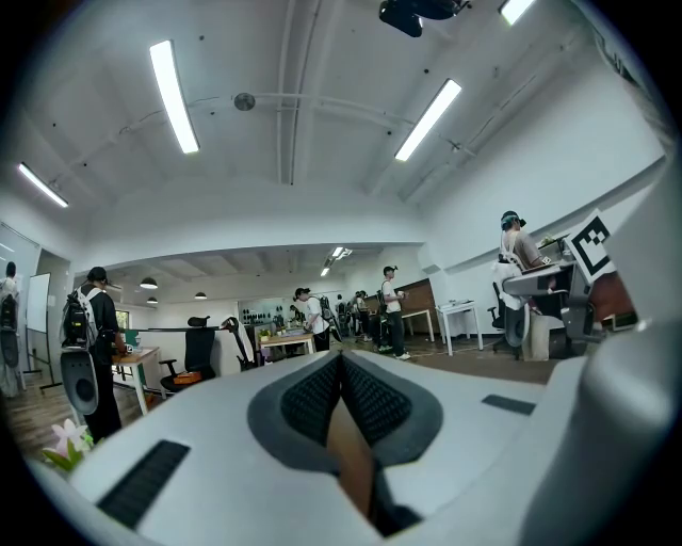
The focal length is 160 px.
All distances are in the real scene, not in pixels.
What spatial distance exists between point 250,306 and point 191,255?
3048 mm

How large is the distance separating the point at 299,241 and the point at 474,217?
301.7 centimetres

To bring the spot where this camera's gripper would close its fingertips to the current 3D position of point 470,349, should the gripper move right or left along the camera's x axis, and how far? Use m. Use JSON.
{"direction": "right", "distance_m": 2.162}

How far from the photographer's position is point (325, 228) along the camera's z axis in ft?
8.70

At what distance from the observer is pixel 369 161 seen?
2.53 meters

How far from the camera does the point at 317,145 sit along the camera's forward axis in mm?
2113

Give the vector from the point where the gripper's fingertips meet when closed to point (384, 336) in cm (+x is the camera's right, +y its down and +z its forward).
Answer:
(98.5, 138.9, 325.8)

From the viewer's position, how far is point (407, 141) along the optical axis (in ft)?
5.14

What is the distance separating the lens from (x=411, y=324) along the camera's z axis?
429.5cm

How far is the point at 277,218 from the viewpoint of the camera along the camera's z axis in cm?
246.3

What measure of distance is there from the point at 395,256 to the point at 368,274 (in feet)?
3.85

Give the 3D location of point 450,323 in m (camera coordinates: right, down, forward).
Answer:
(2.292, 1.076, 2.863)

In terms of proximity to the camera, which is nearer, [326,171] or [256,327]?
[256,327]

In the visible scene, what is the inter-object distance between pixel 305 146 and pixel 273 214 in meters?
1.18

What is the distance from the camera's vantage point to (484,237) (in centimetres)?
212.4

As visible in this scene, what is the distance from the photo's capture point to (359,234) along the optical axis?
2806 millimetres

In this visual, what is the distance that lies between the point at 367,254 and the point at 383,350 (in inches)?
128.13

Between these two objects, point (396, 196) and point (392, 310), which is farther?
point (396, 196)

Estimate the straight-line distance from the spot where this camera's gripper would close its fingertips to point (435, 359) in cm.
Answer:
76.2

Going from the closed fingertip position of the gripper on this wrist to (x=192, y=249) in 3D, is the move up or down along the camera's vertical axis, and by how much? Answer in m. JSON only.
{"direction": "up", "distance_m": 0.406}

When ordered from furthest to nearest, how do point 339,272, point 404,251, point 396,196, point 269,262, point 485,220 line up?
point 339,272, point 269,262, point 404,251, point 396,196, point 485,220

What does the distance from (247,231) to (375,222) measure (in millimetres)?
2261

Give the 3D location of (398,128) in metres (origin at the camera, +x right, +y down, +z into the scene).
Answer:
(0.867, -2.130, 1.834)

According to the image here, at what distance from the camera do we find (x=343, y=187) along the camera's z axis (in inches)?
117.34

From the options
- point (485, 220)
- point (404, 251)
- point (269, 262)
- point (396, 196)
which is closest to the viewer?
point (485, 220)

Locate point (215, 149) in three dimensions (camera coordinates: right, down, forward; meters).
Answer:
(-1.911, -1.889, 1.746)

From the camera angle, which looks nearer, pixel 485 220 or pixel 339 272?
pixel 485 220
